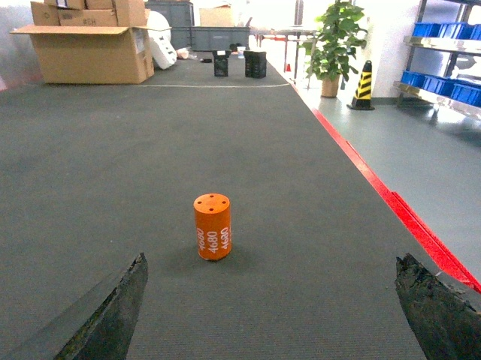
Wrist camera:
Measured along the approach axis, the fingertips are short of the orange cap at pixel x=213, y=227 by 215 mm.
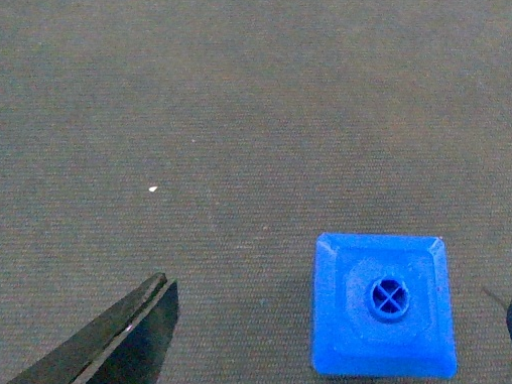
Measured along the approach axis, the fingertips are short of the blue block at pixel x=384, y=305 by 16 mm.
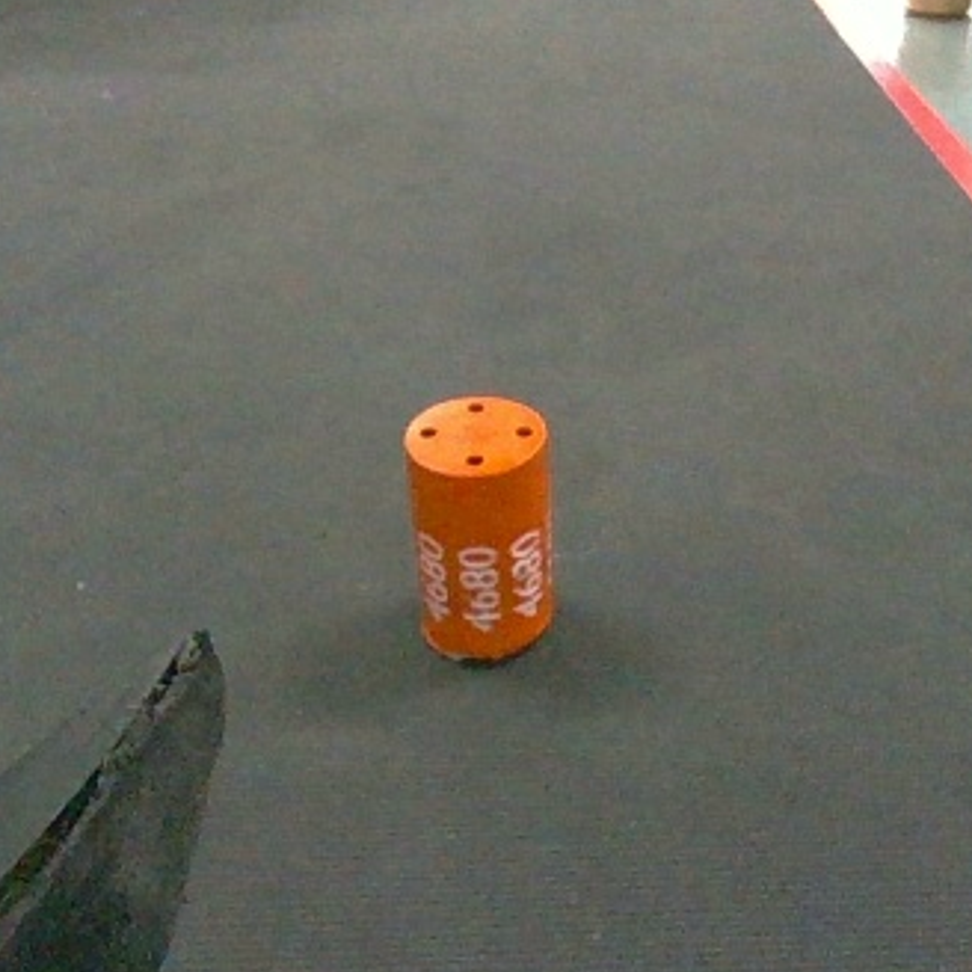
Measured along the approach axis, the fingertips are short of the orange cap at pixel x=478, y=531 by 216 mm.
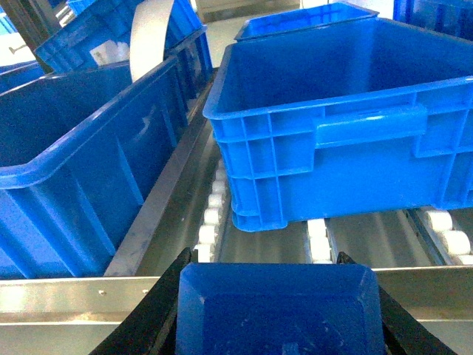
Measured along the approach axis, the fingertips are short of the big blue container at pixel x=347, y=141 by 195 mm.
